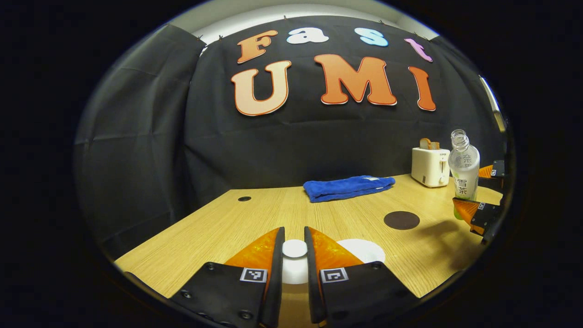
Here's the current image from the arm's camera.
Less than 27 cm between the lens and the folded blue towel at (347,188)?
No.
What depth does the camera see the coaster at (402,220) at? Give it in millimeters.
I'd say 267 mm.
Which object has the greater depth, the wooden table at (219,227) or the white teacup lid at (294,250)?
I think the wooden table.
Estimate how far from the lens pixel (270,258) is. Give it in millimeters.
Pixel (270,258) sits about 86 mm away.
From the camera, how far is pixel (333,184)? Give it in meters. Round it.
The camera is 0.56 m from pixel (333,184).
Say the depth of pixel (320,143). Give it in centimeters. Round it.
I'd estimate 64 cm.
